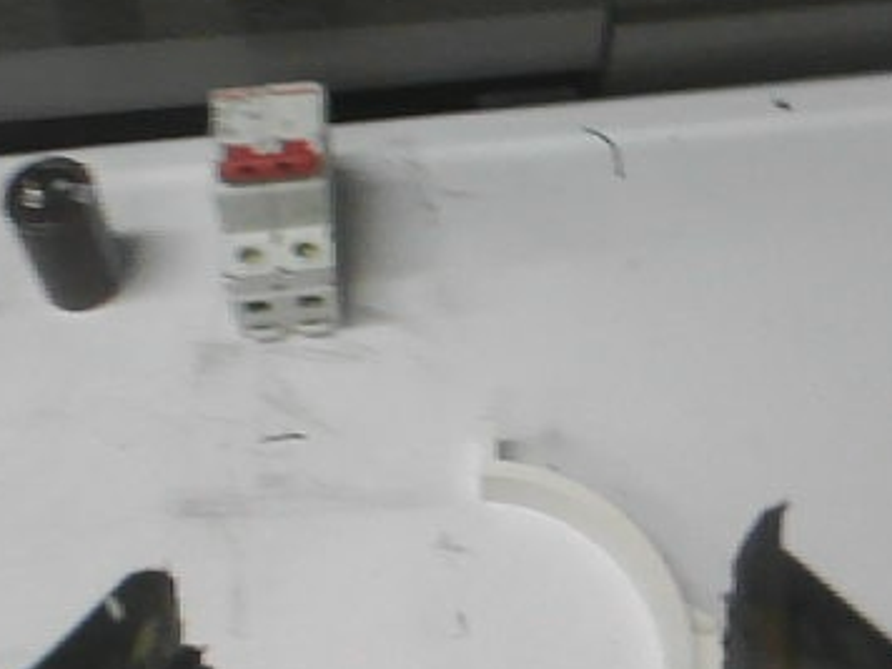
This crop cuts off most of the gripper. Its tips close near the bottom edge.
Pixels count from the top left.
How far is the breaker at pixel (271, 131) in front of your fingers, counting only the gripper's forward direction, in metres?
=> 0.285
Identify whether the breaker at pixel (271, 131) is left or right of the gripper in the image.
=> left
